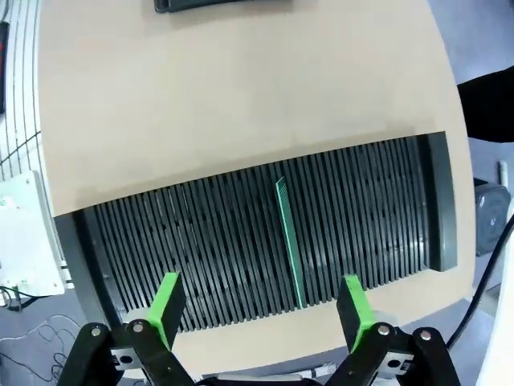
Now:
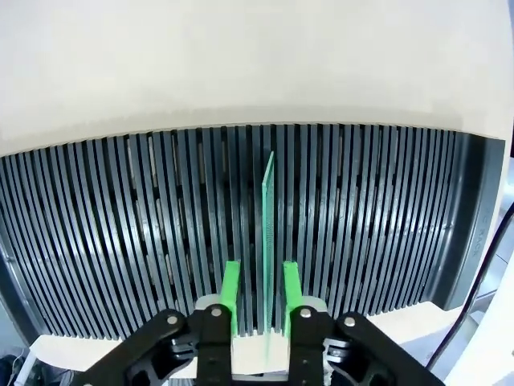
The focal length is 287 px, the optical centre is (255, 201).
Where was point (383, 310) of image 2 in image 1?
[390, 280]
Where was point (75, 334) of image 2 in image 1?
hidden
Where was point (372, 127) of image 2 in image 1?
[341, 150]
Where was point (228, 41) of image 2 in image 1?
[241, 116]
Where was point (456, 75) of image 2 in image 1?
[400, 97]
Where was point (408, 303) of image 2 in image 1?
[410, 272]
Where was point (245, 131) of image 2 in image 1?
[262, 169]
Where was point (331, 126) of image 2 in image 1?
[315, 155]
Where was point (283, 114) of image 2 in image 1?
[283, 153]
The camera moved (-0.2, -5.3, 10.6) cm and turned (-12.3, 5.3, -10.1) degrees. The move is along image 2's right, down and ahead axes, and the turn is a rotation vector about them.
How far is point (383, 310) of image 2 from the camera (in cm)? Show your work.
In image 1: (390, 280)
Lens distortion: too large to triangulate
Estimated depth ≈ 25.4 cm
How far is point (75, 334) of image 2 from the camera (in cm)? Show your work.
In image 1: hidden, so can't triangulate
Estimated depth ≈ 22.0 cm
